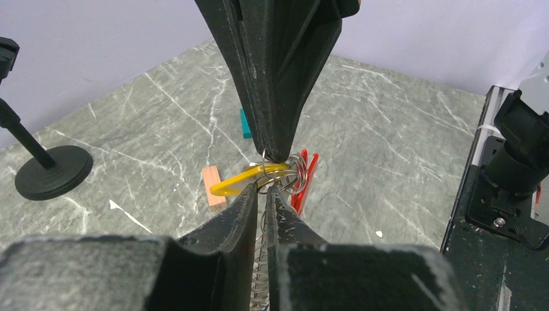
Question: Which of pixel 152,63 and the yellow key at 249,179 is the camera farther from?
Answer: Pixel 152,63.

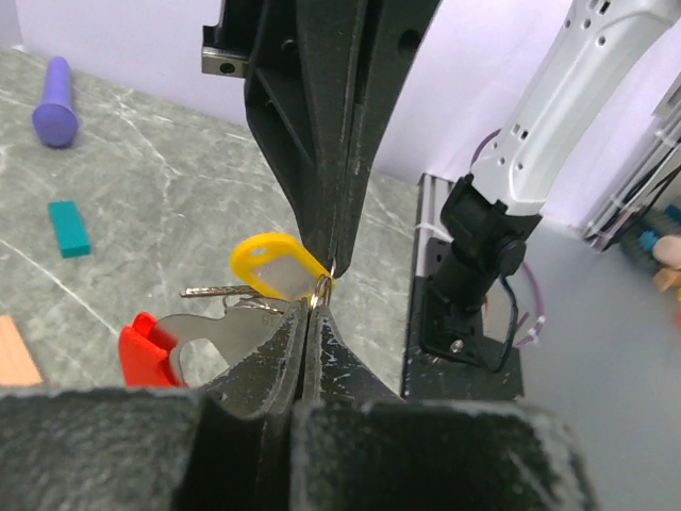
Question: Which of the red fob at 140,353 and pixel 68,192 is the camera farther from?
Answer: Pixel 68,192.

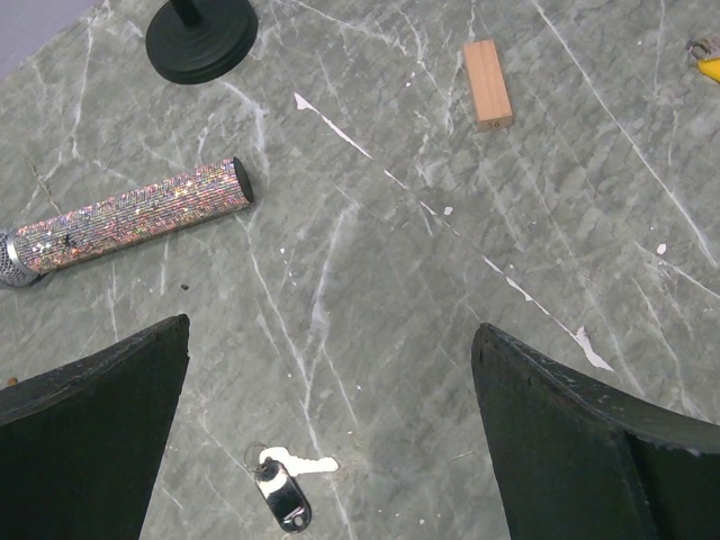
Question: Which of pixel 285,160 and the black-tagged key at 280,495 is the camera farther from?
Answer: Pixel 285,160.

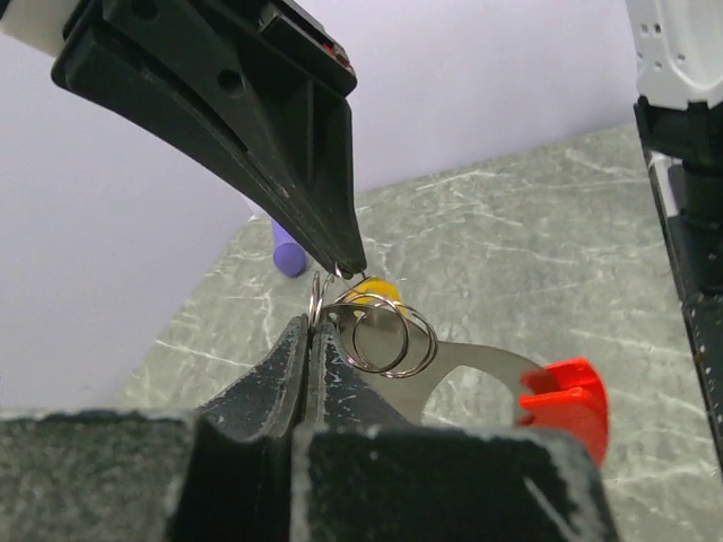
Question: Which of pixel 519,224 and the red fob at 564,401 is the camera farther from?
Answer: Pixel 519,224.

